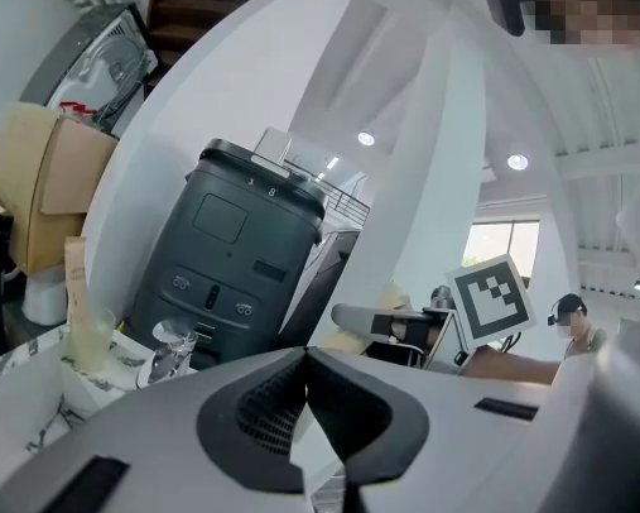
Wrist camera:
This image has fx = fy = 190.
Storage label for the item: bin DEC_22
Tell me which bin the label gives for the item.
The label gives bin DEC_22.

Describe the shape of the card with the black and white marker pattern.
The card with the marker pattern is square.

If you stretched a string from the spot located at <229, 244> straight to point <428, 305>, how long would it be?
About 594 mm

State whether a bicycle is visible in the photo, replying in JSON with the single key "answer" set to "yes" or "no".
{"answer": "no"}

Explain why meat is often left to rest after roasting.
Resting lets the juices settle back through the meat so it stays moist when it is cut.

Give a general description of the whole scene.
A wide-angle view looks past a pair of dark gripper fingers into a bright room with white walls and ceiling lights. A large dark boxy object stands on the left near some cardboard, with a crinkled clear or silvery item in front of it. On the right are a square black and white marker and a person wearing a dark cap.

